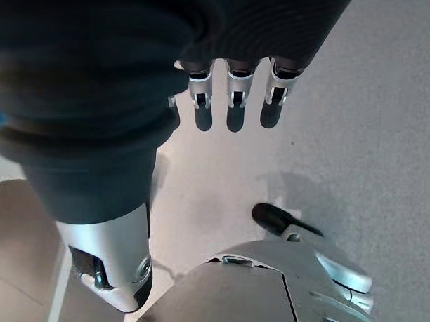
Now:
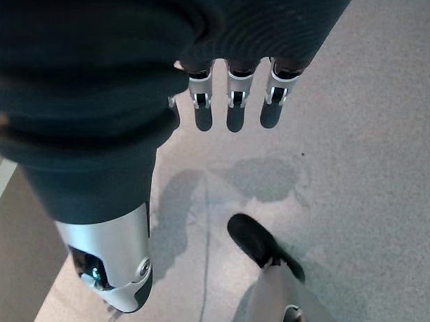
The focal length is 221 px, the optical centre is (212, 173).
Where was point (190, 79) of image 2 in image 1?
on the gripper
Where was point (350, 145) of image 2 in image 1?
[326, 125]
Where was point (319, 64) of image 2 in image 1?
hidden
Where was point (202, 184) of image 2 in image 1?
[221, 189]
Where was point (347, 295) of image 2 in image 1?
[362, 242]
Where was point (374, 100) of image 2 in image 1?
[332, 88]
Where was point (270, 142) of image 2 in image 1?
[264, 141]
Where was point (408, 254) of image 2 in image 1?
[399, 194]
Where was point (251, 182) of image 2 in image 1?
[259, 176]
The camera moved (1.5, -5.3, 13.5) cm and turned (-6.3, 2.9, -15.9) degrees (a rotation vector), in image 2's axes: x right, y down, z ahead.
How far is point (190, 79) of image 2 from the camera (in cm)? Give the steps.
In image 1: it moves with the camera, so can't triangulate
Depth by eye ≈ 15.6 cm
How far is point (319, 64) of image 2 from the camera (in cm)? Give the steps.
In image 1: hidden, so can't triangulate
Depth by eye ≈ 53.8 cm
